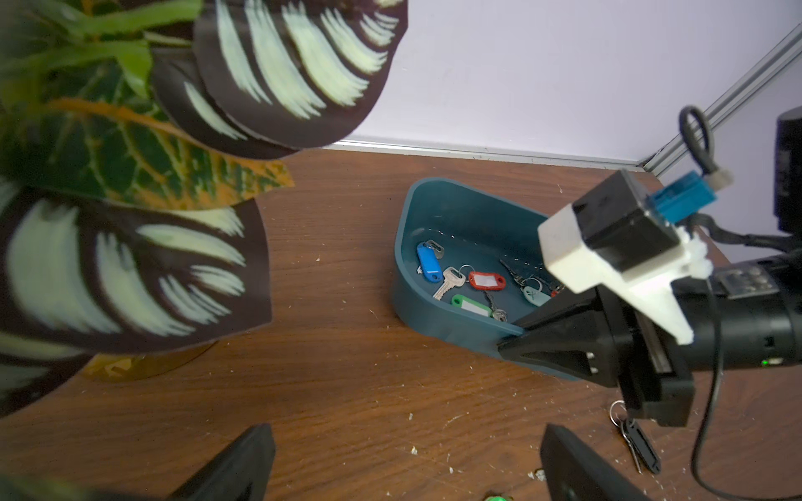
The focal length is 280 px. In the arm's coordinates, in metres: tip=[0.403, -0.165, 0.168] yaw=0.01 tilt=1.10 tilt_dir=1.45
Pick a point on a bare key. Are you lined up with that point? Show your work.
Bare key: at (452, 277)
Spot straight below the gripper: (350, 460)
Gap right in the picture: about 0.096 m
Gap up in the picture: about 0.163 m
Picture right, in the arm's axes = (cos(yaw), sin(yaw)) = (cos(0.01), sin(0.01)) = (1.000, 0.010)
Picture up, in the arm's axes = (-sin(yaw), cos(yaw)) = (-0.010, 1.000)
Move = gap right * picture right + gap up * picture up = 0.096 * (1.000, 0.010) + 0.163 * (-0.010, 1.000) = (0.094, 0.164) m
Goal = tip + move = (0.403, -0.165) + (0.094, 0.164) = (0.497, -0.001) m
Distance to move = sqrt(0.094^2 + 0.164^2) = 0.189 m
Lined up (within 0.02 m)? 0.189 >= 0.02, so no
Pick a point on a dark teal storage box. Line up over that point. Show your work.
Dark teal storage box: at (486, 228)
Spot straight below the gripper: (350, 460)
Gap right in the picture: about 0.135 m
Gap up in the picture: about 0.222 m
Picture right, in the arm's axes = (cos(yaw), sin(yaw)) = (cos(0.01), sin(0.01)) = (1.000, 0.010)
Picture up, in the arm's axes = (-sin(yaw), cos(yaw)) = (-0.010, 1.000)
Move = gap right * picture right + gap up * picture up = 0.135 * (1.000, 0.010) + 0.222 * (-0.010, 1.000) = (0.133, 0.223) m
Goal = tip + move = (0.403, -0.165) + (0.133, 0.223) = (0.536, 0.058) m
Distance to move = sqrt(0.133^2 + 0.223^2) = 0.260 m
Lined up before the move (within 0.02 m)? 0.260 >= 0.02, so no
